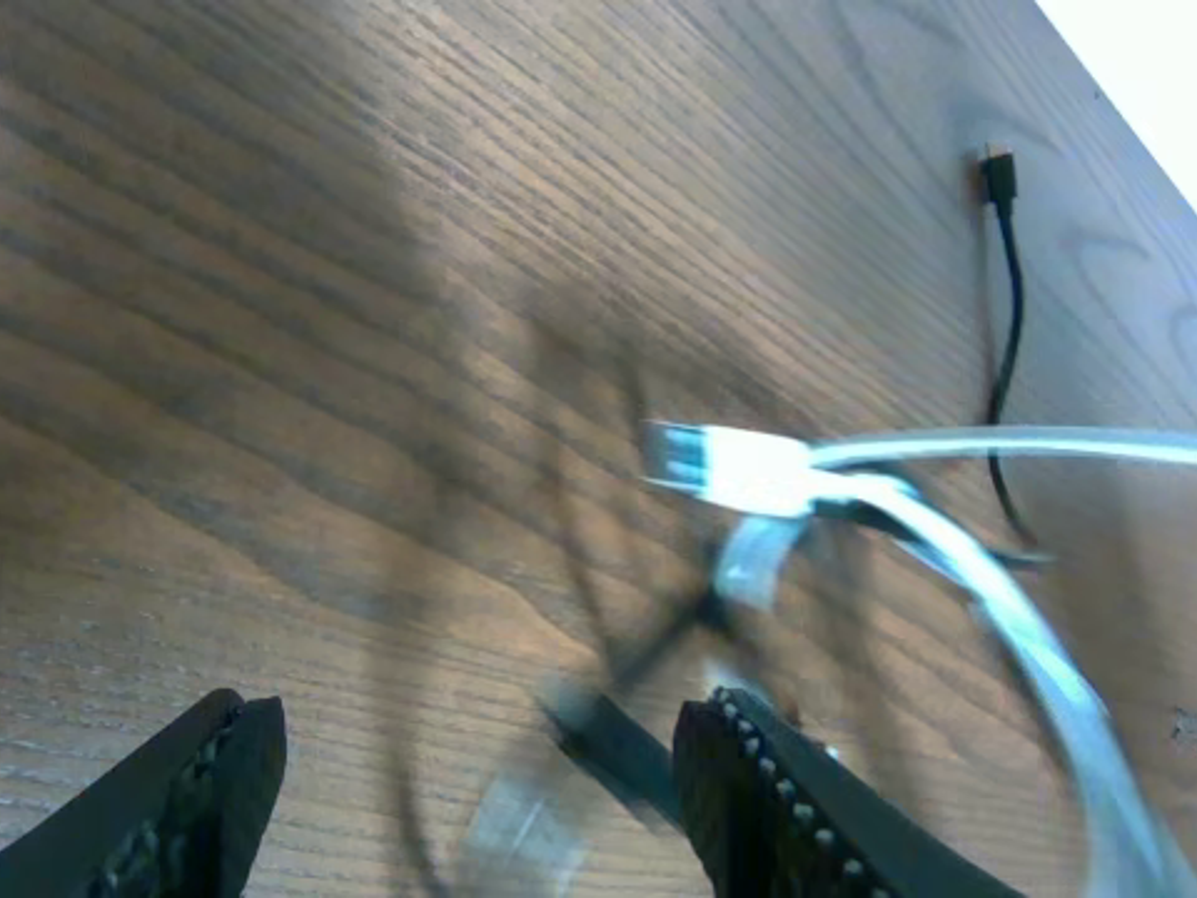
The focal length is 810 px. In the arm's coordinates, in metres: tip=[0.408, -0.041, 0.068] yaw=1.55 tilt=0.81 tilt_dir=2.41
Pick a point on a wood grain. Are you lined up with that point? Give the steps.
Wood grain: at (205, 303)
Going straight down, the gripper lands at: (253, 661)
Error right in the image: about -0.012 m
Error up in the image: about 0.070 m
Image right, in the arm's axes = (cos(yaw), sin(yaw)) = (cos(1.55), sin(1.55)) = (0.021, 1.000)
Image up, in the arm's axes = (-sin(yaw), cos(yaw)) = (-1.000, 0.021)
Move = error right * image right + error up * image up = -0.012 * (0.021, 1.000) + 0.070 * (-1.000, 0.021) = (-0.070, -0.011) m
New position = tip + move = (0.408, -0.041) + (-0.070, -0.011) = (0.338, -0.052) m
Distance to move = sqrt((-0.070)^2 + (-0.011)^2) = 0.071 m
Lined up (within 0.02 m)? 0.071 >= 0.02, so no
